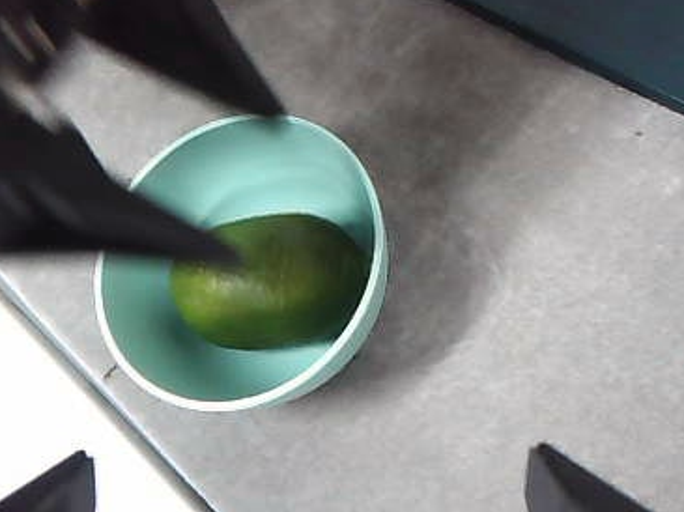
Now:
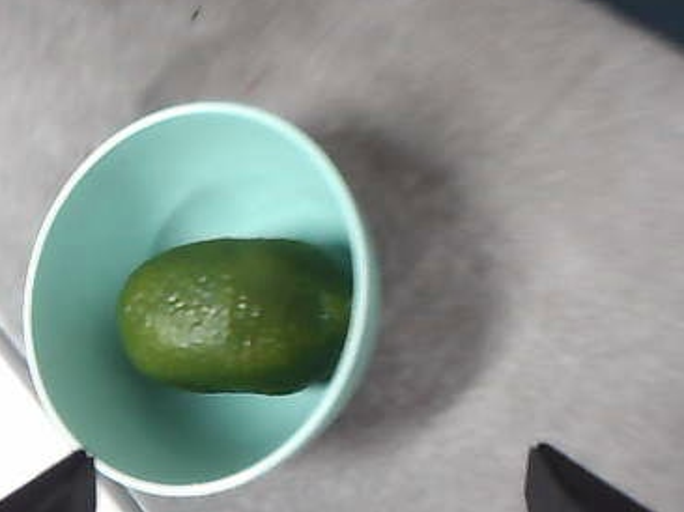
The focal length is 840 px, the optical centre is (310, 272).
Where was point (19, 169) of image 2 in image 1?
hidden
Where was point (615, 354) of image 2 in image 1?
[573, 303]
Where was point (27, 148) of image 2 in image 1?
hidden
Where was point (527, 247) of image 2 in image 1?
[500, 229]
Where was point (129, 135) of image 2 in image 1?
[192, 137]
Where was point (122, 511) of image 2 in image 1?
[159, 471]
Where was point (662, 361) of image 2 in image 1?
[609, 306]
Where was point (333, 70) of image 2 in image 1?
[340, 107]
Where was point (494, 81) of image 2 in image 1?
[468, 109]
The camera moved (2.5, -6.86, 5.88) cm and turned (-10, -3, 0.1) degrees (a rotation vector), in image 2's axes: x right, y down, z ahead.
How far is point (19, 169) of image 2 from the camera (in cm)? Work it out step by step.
Match in image 1: hidden, so can't triangulate
Depth ≈ 36.6 cm
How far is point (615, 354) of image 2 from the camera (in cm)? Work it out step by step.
Match in image 1: (573, 303)
Lens distortion: small
Without the rotation = (573, 303) rotated by (10, 3, -0.1) degrees = (625, 154)
Shift in y = 154 - 354 = -200 px
Pixels from centre = 154 - 272 = -118 px
Depth = (focal length · move down - pixels from centre · move ahead) / shift = (840 · (-6.86) - (-118) · 5.88) / (-200) = (-5762.4 - (-693.84)) / (-200) = -5068.56 / (-200) = 25.3 cm
